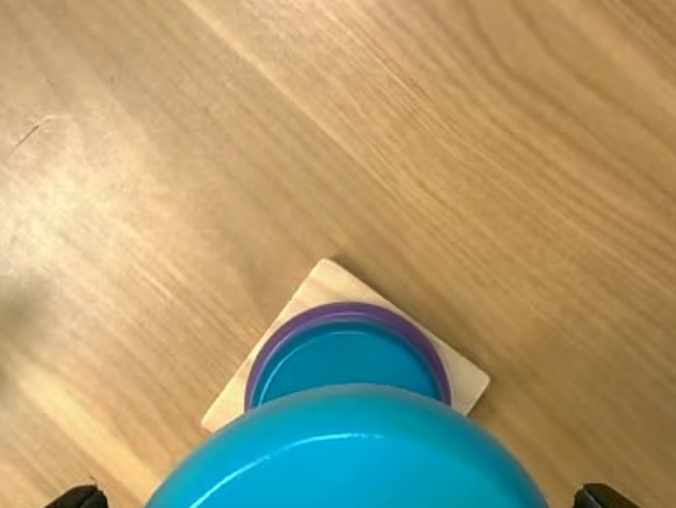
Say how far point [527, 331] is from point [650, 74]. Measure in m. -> approx. 0.123 meters
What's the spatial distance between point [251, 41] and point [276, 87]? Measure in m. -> approx. 0.022 meters
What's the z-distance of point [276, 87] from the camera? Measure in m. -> approx. 0.292 meters
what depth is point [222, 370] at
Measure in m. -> approx. 0.287 meters
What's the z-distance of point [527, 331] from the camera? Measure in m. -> approx. 0.290 meters
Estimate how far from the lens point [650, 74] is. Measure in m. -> approx. 0.295 meters
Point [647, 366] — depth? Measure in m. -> approx. 0.291 meters
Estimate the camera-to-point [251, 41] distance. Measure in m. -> approx. 0.293 meters
